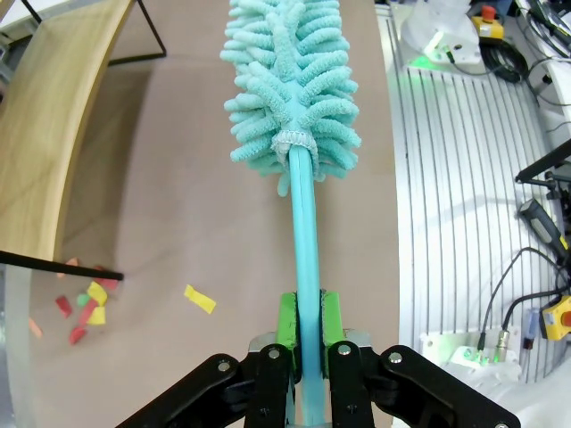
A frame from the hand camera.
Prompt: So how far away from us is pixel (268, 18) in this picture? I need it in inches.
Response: I'd say 5.7 in.

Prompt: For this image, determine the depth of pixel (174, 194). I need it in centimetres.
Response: Pixel (174, 194) sits about 45.5 cm away.

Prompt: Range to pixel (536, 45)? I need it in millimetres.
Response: The depth is 600 mm.

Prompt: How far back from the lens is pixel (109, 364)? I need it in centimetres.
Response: Depth: 39.7 cm.

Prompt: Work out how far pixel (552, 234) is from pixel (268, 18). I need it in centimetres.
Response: Around 72.7 cm, point to point.

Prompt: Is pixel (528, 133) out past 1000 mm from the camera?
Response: No.

